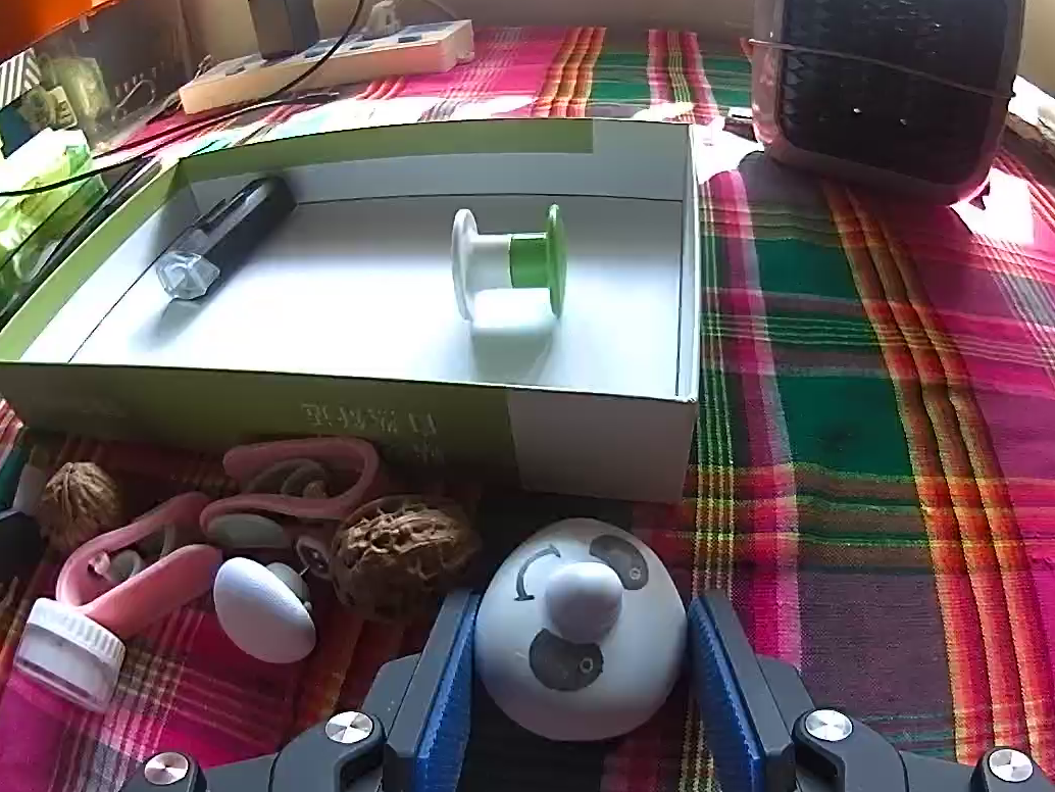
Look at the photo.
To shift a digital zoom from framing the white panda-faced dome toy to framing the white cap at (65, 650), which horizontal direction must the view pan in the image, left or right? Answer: left
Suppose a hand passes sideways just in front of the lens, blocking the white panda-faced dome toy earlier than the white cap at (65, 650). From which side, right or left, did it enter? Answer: right
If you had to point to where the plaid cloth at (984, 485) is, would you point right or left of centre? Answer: right
